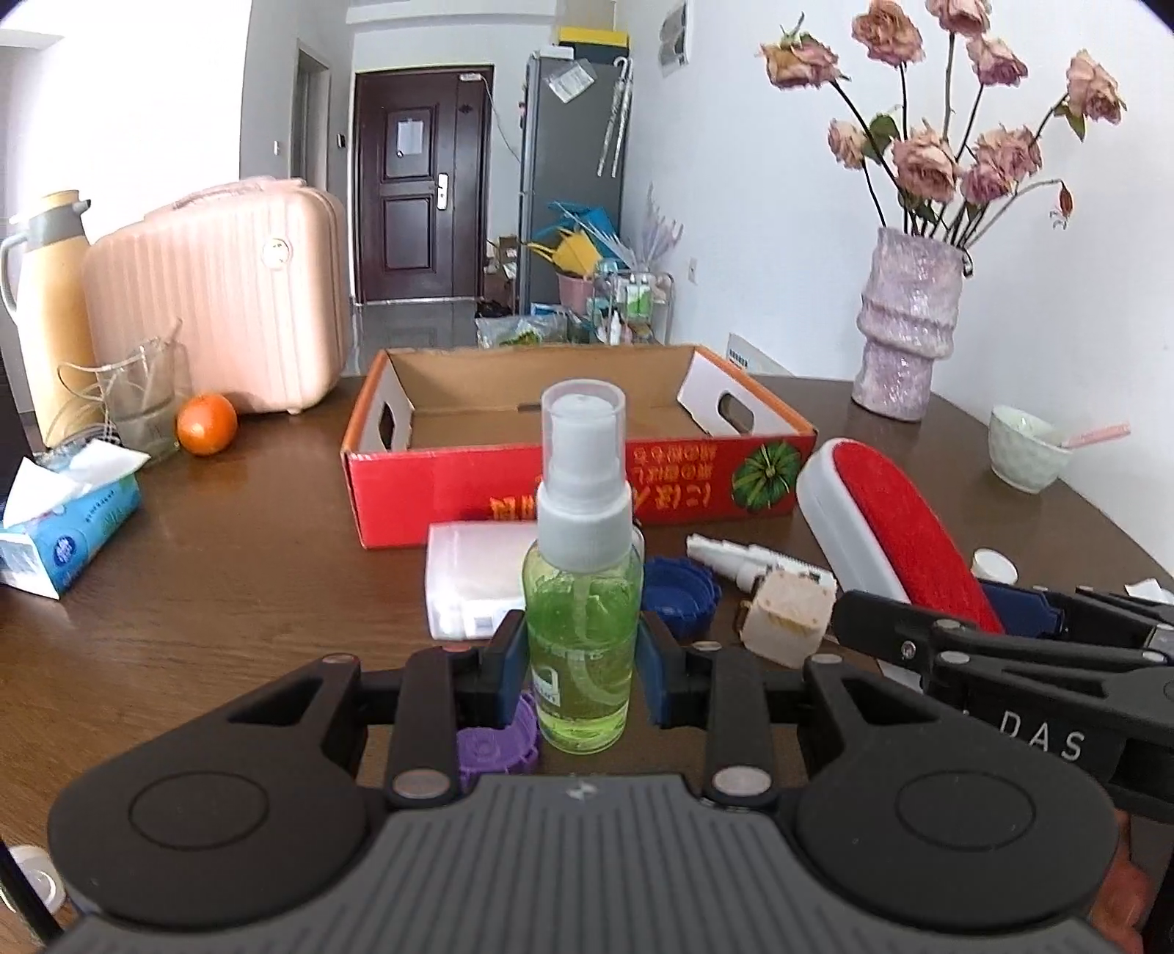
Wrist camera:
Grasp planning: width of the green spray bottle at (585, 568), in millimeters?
28
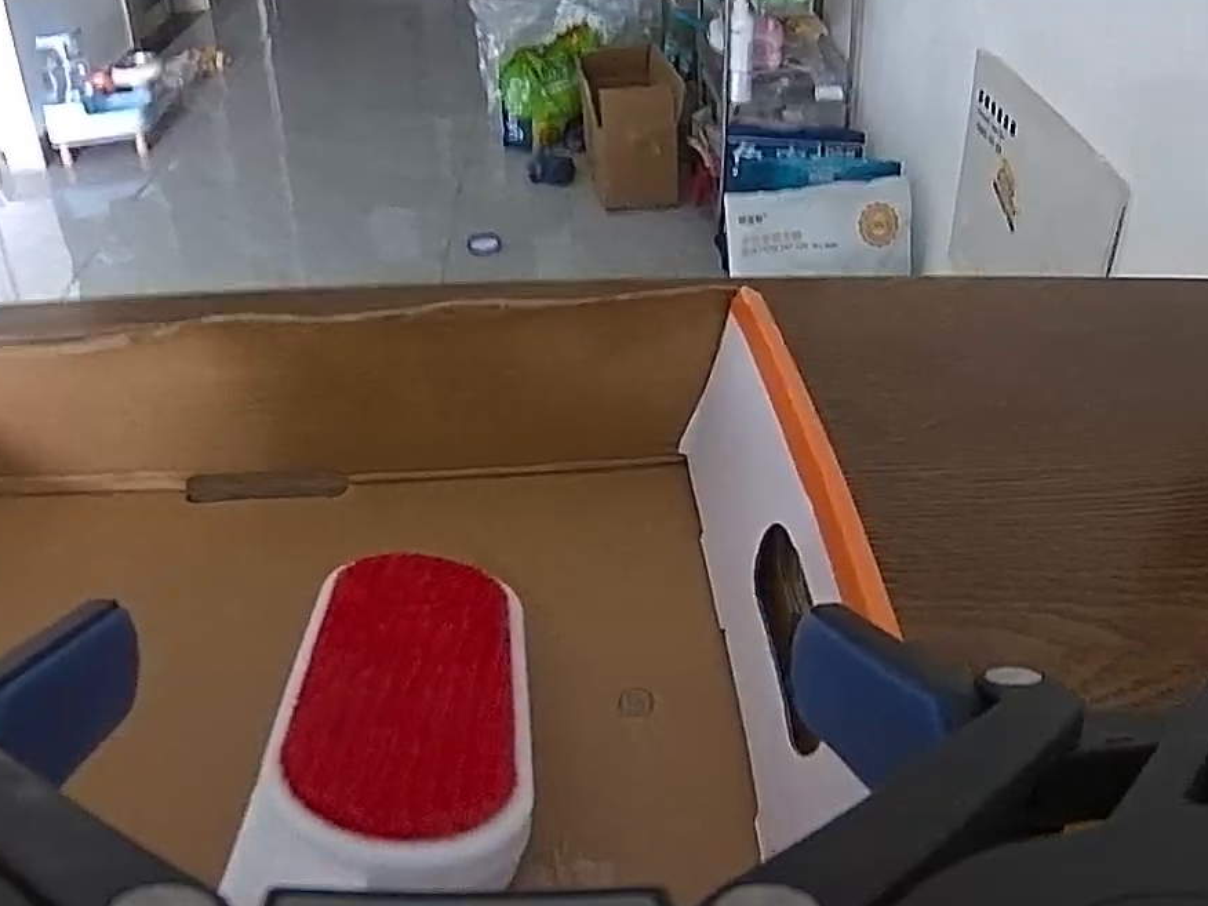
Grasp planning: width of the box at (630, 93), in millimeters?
196
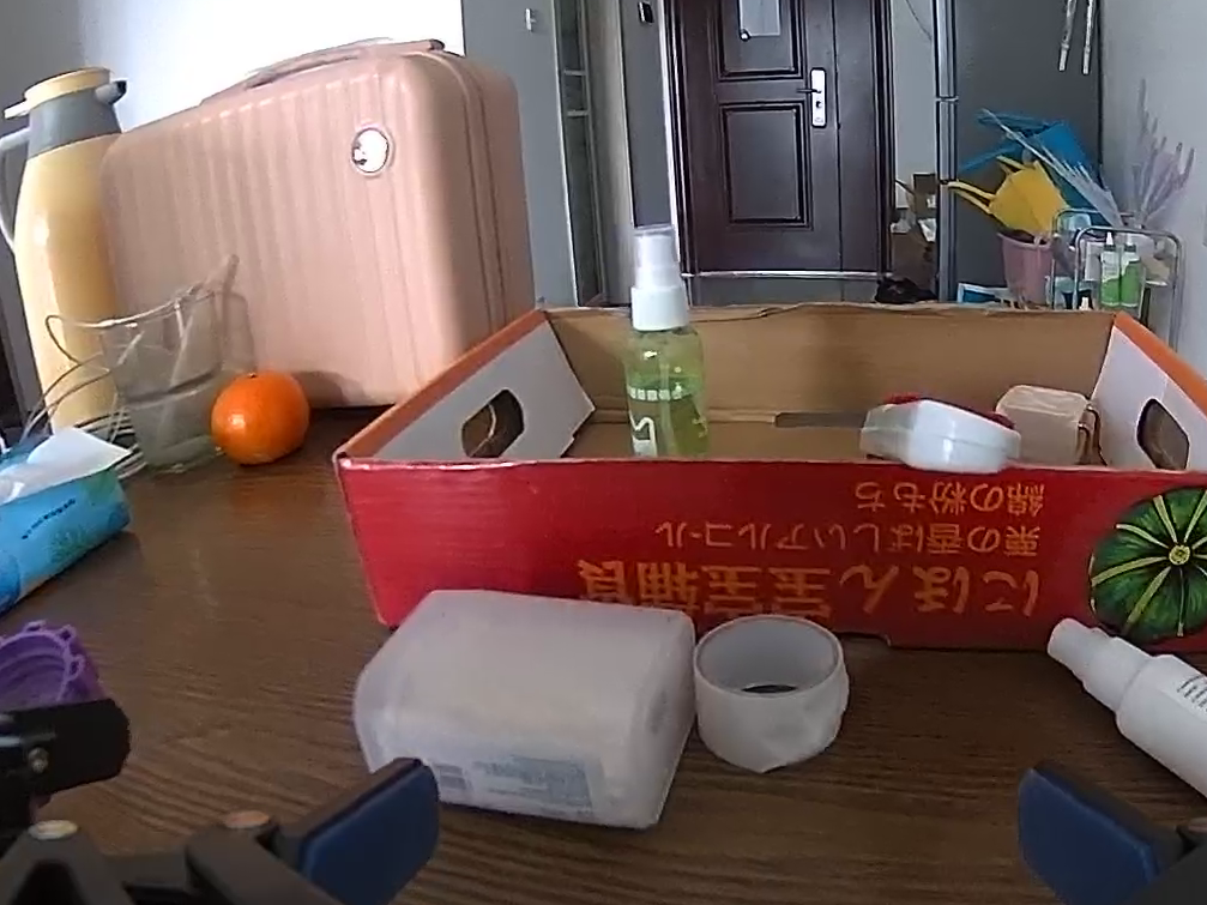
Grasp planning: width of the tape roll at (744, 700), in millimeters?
43
